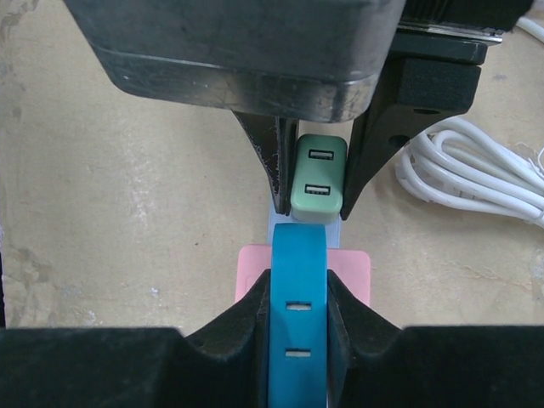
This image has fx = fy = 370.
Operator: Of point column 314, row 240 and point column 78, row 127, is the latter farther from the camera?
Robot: yes
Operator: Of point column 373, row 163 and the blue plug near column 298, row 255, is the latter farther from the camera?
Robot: no
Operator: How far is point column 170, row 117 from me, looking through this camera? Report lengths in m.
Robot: 0.271 m
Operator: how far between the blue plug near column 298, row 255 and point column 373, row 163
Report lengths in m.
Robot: 0.063 m
